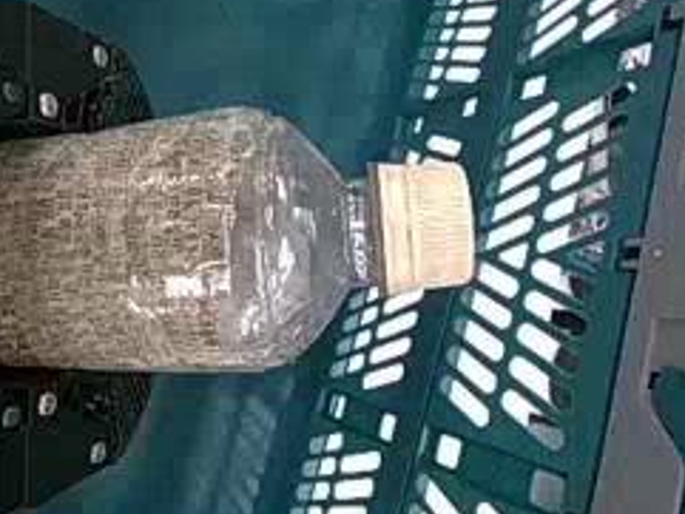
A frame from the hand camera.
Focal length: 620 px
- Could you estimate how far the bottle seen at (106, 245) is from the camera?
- Somewhere near 13.8 centimetres.
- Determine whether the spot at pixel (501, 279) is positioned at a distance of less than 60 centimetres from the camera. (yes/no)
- yes
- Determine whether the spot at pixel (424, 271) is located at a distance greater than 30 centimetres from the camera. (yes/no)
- no
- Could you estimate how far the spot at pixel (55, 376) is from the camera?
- Maybe 15.6 centimetres.
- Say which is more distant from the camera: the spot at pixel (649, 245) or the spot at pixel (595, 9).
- I think the spot at pixel (595, 9).
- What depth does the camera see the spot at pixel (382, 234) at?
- Close to 14.5 centimetres.
